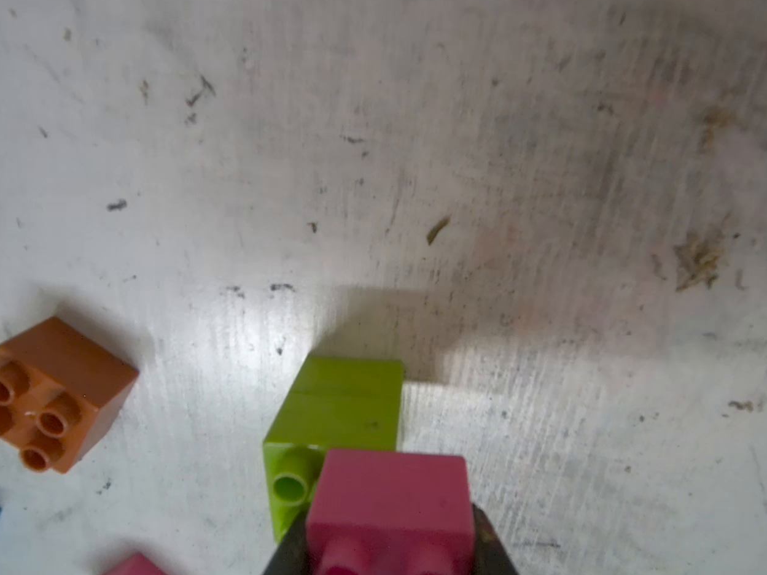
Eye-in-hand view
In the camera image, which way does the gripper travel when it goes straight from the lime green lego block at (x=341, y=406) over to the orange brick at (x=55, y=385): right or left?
left
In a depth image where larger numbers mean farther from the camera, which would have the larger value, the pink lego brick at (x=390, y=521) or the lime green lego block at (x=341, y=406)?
the lime green lego block
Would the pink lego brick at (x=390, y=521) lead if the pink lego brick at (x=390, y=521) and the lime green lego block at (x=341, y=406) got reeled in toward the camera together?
yes
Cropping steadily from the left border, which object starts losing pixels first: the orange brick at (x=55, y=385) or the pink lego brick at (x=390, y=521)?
the orange brick
